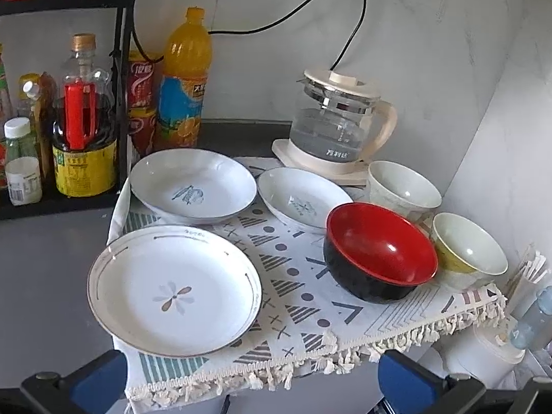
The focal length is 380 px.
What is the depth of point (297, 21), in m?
0.67
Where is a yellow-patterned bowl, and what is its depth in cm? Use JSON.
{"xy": [477, 246], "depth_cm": 61.7}
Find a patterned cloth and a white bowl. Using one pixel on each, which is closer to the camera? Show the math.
Patterned cloth: at (308, 325), depth ≈ 47.0 cm
White bowl: at (191, 186), depth ≈ 64.0 cm
Compare the depths: 47.0 < 64.0
Answer: patterned cloth
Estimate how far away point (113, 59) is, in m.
0.57
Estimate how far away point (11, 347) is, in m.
0.36
